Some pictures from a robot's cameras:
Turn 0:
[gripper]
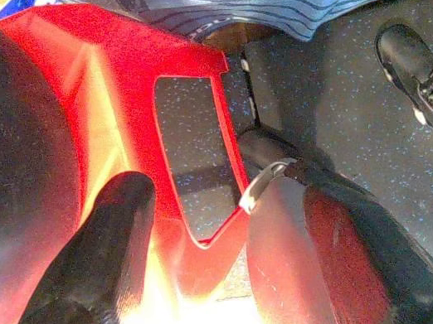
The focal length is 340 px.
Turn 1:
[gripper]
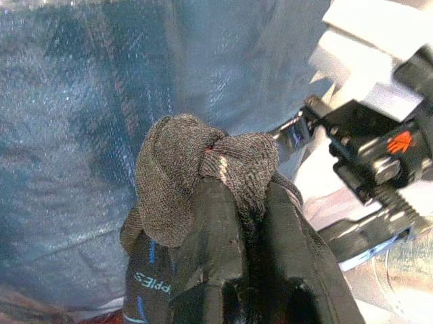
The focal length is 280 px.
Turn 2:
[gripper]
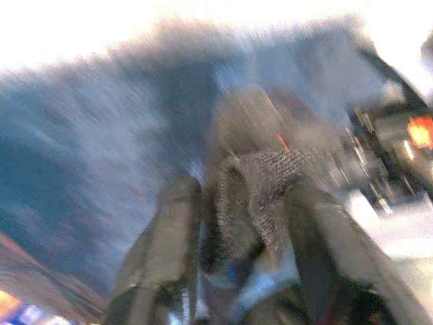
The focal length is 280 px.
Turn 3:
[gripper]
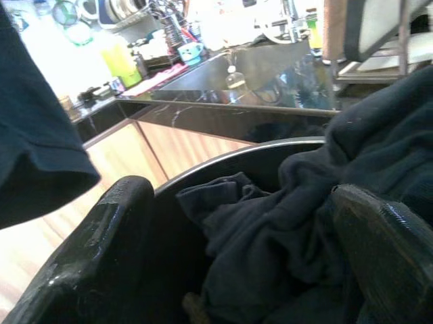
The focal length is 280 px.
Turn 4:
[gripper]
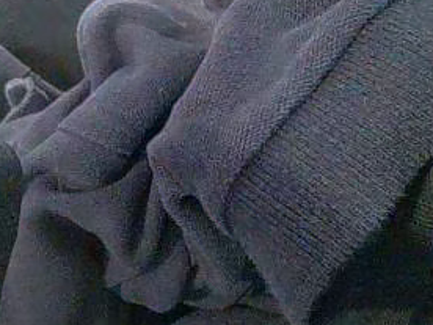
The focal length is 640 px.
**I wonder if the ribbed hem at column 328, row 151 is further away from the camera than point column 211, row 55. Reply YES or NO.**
NO

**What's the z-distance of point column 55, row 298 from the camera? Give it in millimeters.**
about 185 mm

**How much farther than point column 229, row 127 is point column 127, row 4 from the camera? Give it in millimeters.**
about 55 mm

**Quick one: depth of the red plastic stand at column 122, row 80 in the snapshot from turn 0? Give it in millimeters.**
about 240 mm

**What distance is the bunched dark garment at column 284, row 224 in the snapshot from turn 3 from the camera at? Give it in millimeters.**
about 192 mm

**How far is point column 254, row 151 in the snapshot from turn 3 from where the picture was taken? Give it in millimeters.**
about 273 mm

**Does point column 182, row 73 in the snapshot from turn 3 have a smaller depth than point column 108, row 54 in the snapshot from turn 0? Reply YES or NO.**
NO

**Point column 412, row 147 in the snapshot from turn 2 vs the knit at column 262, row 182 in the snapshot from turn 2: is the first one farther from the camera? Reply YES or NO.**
YES

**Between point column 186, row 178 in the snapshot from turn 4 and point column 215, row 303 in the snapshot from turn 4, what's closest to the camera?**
point column 186, row 178 in the snapshot from turn 4

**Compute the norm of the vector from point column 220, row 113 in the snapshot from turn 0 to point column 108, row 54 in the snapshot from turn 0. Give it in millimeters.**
about 381 mm

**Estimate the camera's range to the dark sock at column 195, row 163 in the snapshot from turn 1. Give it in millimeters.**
about 91 mm

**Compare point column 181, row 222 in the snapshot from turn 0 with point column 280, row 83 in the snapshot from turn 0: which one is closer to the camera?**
point column 181, row 222 in the snapshot from turn 0

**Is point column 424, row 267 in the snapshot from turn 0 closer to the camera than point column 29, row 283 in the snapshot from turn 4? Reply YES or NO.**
YES

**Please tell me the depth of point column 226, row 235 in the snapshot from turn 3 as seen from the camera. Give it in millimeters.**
about 245 mm

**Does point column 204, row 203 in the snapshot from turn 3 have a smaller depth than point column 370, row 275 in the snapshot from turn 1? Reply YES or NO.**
YES

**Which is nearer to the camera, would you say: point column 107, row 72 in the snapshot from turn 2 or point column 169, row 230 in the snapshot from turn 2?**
point column 169, row 230 in the snapshot from turn 2

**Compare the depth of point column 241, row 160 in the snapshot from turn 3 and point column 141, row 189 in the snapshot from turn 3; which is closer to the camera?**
point column 141, row 189 in the snapshot from turn 3

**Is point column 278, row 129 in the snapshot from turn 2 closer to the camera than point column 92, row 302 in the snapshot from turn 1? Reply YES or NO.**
YES

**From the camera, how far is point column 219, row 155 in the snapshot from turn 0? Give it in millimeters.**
about 637 mm

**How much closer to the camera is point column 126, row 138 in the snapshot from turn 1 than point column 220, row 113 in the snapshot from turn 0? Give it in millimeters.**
390 mm

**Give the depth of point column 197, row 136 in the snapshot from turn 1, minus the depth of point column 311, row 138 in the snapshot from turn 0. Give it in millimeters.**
-538 mm

